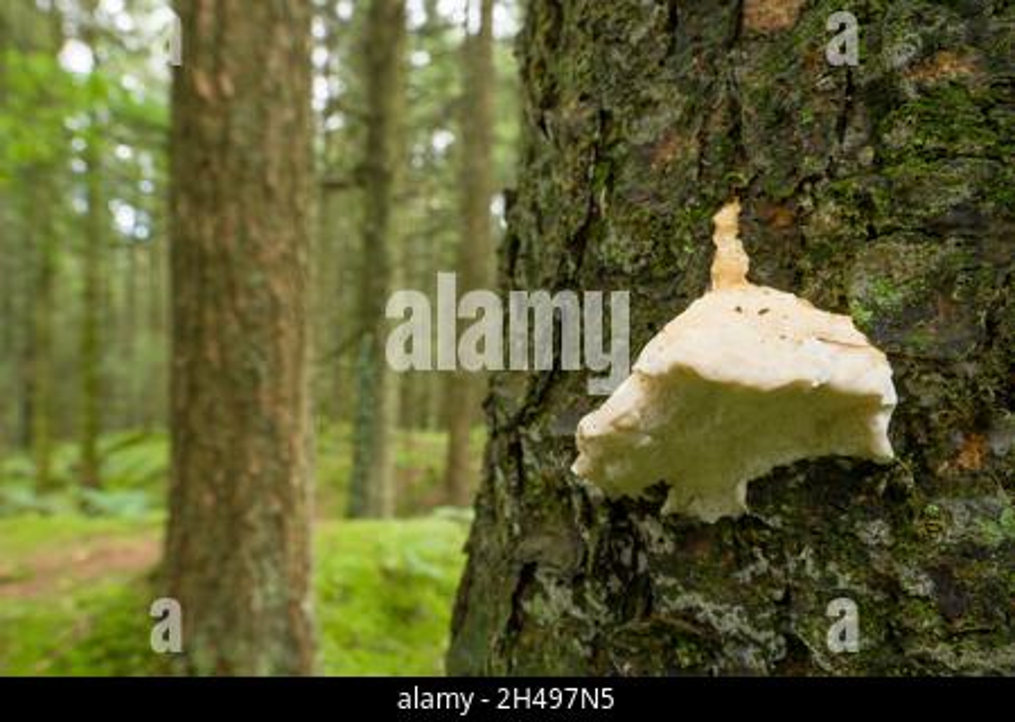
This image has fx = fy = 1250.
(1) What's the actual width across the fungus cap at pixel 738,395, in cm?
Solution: 12.5
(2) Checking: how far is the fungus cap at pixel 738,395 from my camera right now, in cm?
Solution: 47.8
